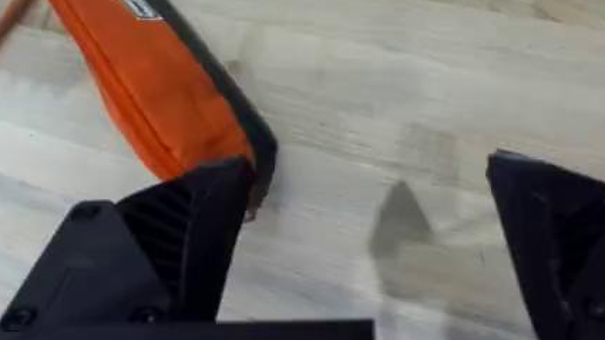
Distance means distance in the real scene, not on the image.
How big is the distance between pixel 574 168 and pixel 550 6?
122 mm

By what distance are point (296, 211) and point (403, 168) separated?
0.090 m

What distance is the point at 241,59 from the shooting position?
0.440 m

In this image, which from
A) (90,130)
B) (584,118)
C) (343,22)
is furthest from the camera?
(90,130)

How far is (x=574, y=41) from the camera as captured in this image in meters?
0.353

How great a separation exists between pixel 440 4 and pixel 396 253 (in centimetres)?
19.4

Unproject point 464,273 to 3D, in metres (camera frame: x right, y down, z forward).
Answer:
(0.116, 0.075, 0.369)

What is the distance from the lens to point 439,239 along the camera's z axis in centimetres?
37.7

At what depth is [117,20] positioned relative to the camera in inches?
15.57

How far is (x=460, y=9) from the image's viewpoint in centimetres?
38.2

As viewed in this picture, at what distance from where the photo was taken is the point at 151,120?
35.8 cm

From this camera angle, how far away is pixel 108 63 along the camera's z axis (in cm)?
36.7

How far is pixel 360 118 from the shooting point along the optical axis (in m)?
0.403

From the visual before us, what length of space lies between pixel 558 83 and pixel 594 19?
2.12 inches

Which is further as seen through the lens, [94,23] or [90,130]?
[90,130]

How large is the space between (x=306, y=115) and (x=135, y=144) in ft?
0.421

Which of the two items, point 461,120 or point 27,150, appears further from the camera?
point 27,150

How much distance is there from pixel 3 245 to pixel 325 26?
1.134ft

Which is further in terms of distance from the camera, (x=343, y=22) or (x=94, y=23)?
(x=343, y=22)

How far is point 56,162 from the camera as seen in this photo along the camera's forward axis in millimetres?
493

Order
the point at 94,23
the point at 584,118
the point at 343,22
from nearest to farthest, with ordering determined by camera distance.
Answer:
the point at 584,118 < the point at 94,23 < the point at 343,22

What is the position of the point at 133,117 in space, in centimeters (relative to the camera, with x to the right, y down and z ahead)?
(-11.1, -3.6, 36.0)

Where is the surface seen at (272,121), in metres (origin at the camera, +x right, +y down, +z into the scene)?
(-0.024, -0.040, 0.427)
